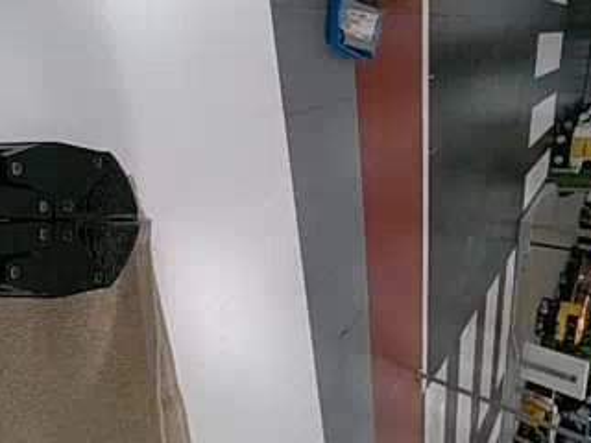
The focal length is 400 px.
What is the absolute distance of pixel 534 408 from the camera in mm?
7864

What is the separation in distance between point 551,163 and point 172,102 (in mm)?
8934

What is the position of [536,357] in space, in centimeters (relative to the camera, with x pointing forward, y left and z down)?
(661.6, -385.4, 218.1)

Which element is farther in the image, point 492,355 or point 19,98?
point 492,355

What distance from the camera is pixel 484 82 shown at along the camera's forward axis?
148.97 inches

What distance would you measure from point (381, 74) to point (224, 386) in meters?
2.131

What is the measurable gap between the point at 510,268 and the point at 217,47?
6.520m

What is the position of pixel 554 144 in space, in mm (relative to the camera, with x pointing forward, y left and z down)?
(7703, -4828, -1434)

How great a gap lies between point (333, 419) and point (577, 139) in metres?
7.397

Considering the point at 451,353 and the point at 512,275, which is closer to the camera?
the point at 451,353

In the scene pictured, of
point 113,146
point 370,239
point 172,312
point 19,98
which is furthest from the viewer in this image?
point 370,239

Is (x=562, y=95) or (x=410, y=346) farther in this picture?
(x=562, y=95)

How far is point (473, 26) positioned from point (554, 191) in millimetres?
5599

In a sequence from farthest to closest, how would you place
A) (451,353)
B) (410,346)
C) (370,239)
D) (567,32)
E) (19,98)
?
(567,32) > (451,353) > (410,346) > (370,239) > (19,98)

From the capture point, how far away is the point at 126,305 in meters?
0.290

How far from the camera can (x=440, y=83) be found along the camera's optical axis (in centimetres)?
292.4

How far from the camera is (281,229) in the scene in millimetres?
451

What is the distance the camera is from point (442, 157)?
315.9 centimetres

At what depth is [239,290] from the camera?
0.412 metres

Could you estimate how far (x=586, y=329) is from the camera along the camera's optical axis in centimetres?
886.4

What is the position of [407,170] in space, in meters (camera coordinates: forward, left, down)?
(2.673, -0.728, -0.334)

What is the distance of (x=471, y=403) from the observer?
523.4cm

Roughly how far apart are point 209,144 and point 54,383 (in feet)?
0.722
